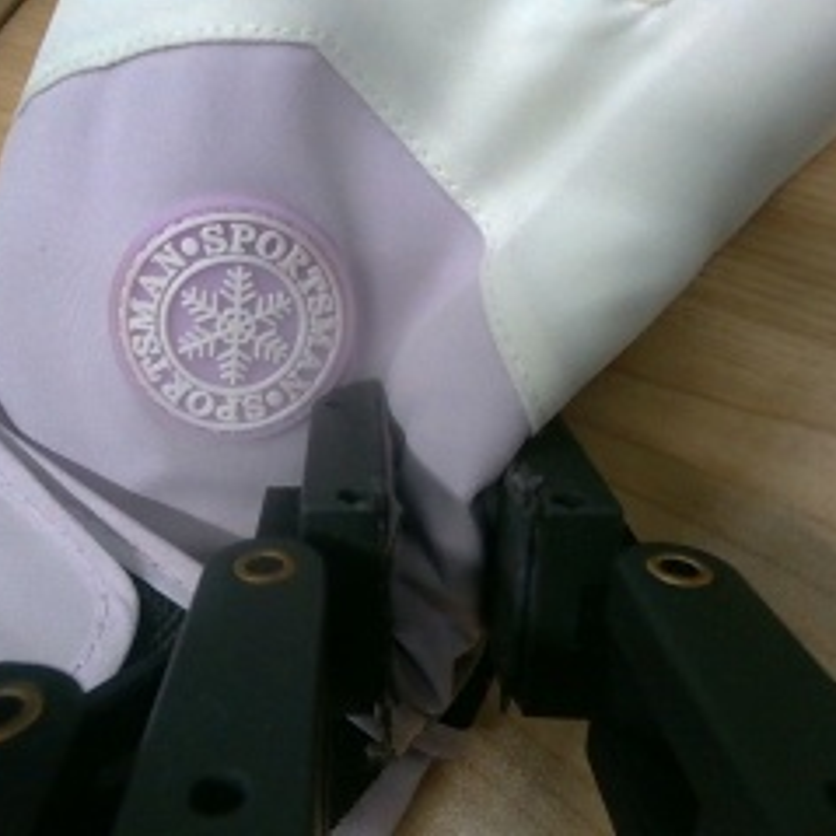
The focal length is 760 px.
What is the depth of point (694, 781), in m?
0.054
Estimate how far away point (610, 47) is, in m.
0.089
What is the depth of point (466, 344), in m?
0.093
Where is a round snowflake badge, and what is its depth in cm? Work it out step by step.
Location: (232, 302)
Endpoints: (117, 320), (344, 320)
Span in pixels = 344 - 117 = 227 px
True span ≈ 2.8 cm
Distance = focal length × true span / span in pixels = 760 × 2.8 / 227 = 9.4 cm
